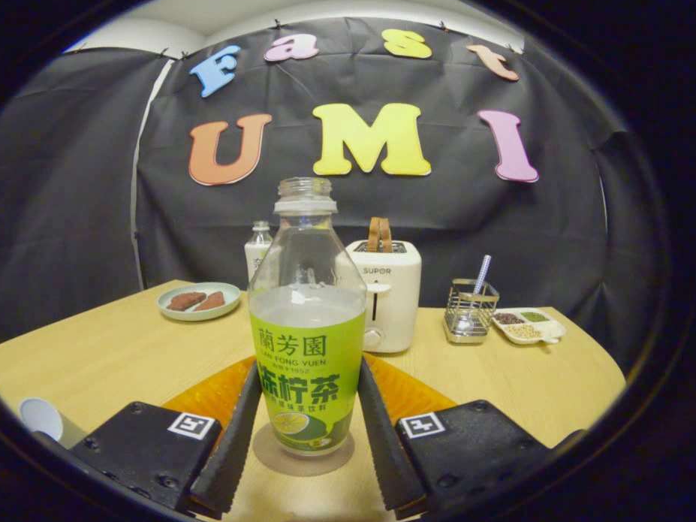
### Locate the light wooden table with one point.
column 124, row 355

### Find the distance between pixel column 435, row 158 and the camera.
0.581 m

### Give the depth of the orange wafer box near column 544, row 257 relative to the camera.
not visible

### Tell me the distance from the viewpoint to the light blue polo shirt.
no light blue polo shirt in view

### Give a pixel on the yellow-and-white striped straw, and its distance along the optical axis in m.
not found

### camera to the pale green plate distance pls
0.445 m

